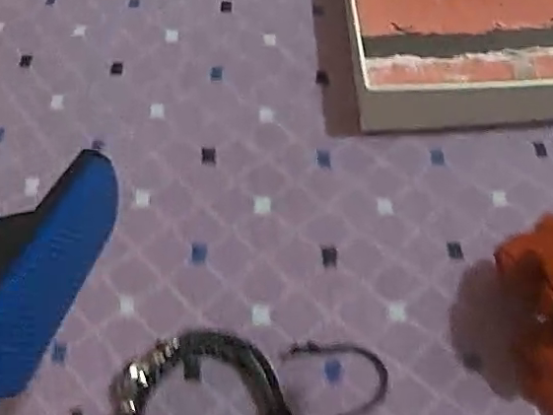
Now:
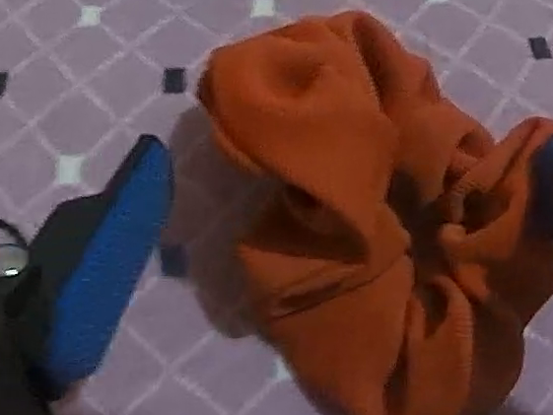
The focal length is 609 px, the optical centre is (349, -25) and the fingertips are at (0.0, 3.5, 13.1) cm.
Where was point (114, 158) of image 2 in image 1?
[429, 303]
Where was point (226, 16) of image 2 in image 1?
[477, 206]
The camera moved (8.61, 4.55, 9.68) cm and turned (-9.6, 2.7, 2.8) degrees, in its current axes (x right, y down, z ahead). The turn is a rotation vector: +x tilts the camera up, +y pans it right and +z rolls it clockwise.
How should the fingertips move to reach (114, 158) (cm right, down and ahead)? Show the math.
Match in image 1: (429, 303)
Lens distortion: too large to triangulate
Estimated depth ≈ 14.3 cm
Right of the camera ≈ -6.0 cm
Down from the camera ≈ 4.7 cm
From the fingertips = (right, down, depth) - fingertips = (-6.0, 4.7, 14.3) - (0.0, 3.5, 13.1) = (-6.0, 1.2, 1.2) cm
If I closed now, would that point be between the fingertips? no
